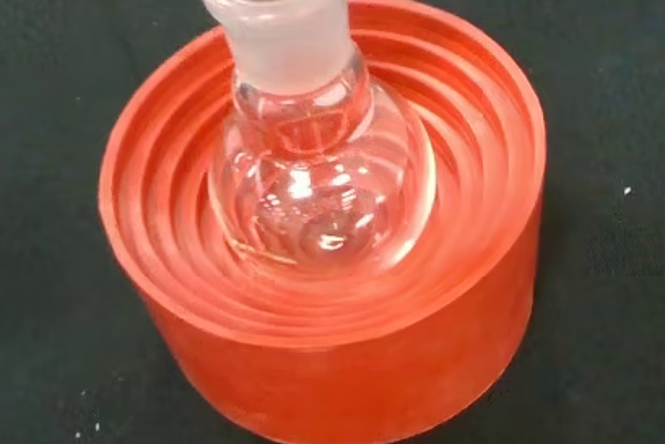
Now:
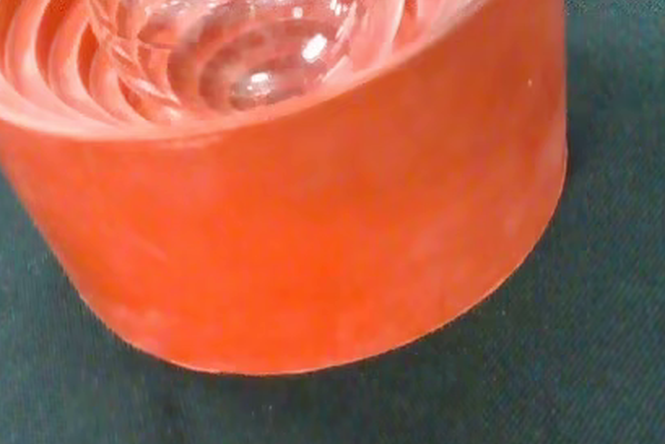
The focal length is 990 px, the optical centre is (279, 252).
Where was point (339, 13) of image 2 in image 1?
[389, 209]
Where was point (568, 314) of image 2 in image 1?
[538, 414]
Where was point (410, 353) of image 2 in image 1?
[433, 439]
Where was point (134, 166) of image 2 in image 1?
[273, 358]
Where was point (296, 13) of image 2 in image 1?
[359, 208]
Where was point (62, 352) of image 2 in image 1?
[181, 424]
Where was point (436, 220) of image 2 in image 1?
[458, 368]
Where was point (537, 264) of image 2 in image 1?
[517, 373]
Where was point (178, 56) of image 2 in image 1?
[275, 236]
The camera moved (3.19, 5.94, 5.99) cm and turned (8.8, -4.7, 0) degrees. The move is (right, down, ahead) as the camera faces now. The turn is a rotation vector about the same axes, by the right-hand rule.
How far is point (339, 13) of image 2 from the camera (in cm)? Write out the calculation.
In image 1: (389, 209)
Lens distortion: small
Without the rotation = (389, 209) rotated by (-8.8, 4.7, 0) degrees = (473, 362)
Disparity in y = 362 - 13 = 349 px
Pixels from centre = 362 - 252 = 110 px
Depth = (focal length * move down - pixels from centre * move ahead) / disparity = (990 * 5.94 - 110 * 5.99) / 349 = (5880.6 - 658.9) / 349 = 5221.7 / 349 = 15.0 cm
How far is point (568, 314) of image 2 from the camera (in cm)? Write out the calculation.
In image 1: (538, 414)
Lens distortion: small
Without the rotation = (538, 414) rotated by (-8.8, 4.7, 0) degrees = (639, 582)
Disparity in y = 582 - 314 = 268 px
Pixels from centre = 582 - 252 = 330 px
Depth = (focal length * move down - pixels from centre * move ahead) / disparity = (990 * 5.94 - 330 * 5.99) / 268 = (5880.6 - 1976.7) / 268 = 3903.9 / 268 = 14.6 cm
